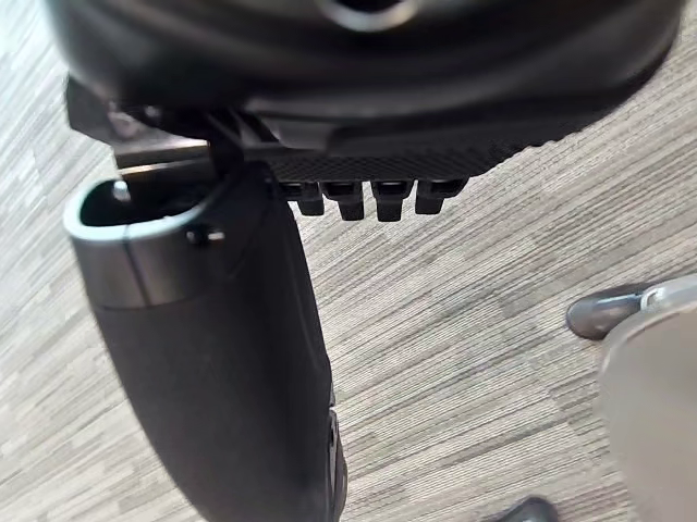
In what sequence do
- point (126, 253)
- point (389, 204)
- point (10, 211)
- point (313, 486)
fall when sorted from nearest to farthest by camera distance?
point (126, 253) < point (313, 486) < point (389, 204) < point (10, 211)

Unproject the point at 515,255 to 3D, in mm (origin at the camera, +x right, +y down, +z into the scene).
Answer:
(260, -17, 537)

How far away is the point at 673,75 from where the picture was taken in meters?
0.479

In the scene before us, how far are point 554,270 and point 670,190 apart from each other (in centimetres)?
19.2

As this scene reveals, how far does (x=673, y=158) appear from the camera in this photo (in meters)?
0.474

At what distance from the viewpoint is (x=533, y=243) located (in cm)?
52.9

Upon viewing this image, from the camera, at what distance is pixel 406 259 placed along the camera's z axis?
1.950ft

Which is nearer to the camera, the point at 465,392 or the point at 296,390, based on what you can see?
the point at 296,390

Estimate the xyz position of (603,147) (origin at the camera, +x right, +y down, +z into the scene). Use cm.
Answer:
(38.0, -18.2, 50.4)

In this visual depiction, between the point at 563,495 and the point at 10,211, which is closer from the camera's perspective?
the point at 563,495

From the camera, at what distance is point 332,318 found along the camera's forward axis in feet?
2.074

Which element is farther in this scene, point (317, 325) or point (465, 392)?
point (465, 392)

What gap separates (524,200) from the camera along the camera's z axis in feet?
1.759

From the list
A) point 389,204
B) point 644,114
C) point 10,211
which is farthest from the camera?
point 10,211

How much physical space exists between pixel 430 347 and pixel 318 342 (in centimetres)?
52.7

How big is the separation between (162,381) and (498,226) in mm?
569

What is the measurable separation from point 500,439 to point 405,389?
167mm

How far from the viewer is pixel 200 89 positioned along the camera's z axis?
0.133ft

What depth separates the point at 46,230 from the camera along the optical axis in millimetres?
914

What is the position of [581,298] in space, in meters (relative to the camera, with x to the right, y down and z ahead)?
(0.344, 0.051, 0.504)

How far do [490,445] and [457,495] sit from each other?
0.342ft

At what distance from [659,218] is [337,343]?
549 mm

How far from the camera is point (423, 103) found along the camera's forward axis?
0.144 ft
